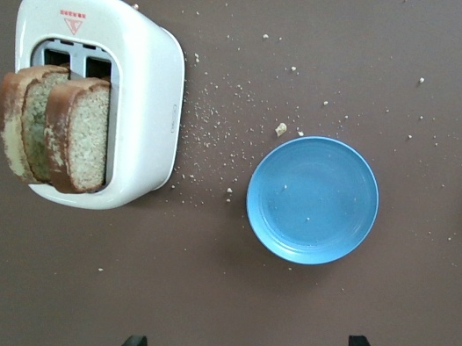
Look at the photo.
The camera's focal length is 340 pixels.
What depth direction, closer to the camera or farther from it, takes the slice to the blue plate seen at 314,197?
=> Farther
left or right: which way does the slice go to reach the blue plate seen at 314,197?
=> Right
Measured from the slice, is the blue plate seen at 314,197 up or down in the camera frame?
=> Down
